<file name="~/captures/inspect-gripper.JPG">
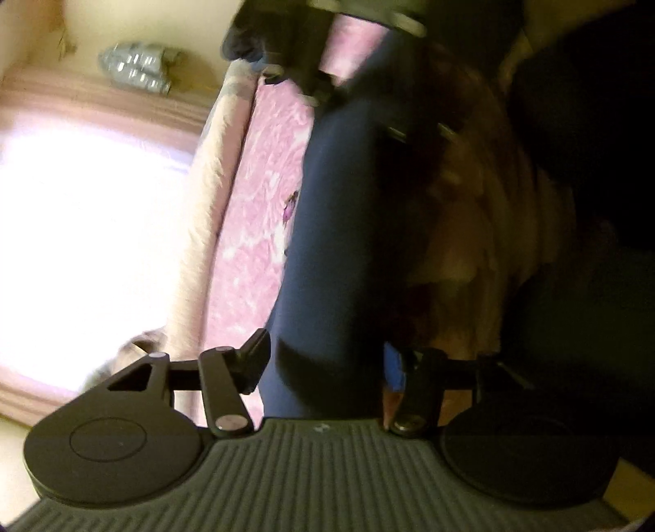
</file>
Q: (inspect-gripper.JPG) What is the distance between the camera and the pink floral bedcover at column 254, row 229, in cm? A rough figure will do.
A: about 58 cm
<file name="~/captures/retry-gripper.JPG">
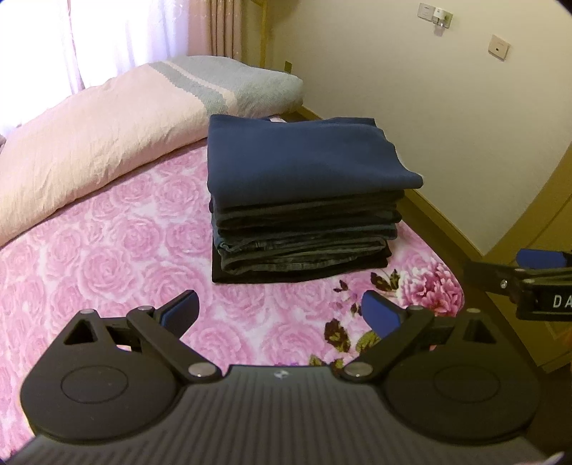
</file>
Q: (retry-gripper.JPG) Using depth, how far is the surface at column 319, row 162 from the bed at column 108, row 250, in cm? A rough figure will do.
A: about 50 cm
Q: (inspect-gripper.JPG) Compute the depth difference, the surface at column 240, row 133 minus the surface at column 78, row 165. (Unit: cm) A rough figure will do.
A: about -83 cm
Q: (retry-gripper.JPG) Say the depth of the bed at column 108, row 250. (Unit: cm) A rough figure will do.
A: about 55 cm
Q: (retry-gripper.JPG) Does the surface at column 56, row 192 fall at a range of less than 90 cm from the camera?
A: yes
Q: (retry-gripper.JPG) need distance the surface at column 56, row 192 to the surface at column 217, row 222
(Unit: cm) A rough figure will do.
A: about 60 cm
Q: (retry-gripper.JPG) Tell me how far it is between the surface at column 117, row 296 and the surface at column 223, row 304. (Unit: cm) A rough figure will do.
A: about 23 cm
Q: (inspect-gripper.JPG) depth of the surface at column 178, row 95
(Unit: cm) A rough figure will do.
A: about 211 cm
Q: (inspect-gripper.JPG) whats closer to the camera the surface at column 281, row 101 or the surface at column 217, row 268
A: the surface at column 281, row 101
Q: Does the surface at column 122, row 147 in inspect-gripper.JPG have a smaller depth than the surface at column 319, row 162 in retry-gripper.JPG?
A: no
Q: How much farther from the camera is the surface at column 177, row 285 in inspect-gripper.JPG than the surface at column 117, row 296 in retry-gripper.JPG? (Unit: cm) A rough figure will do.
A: 38 cm
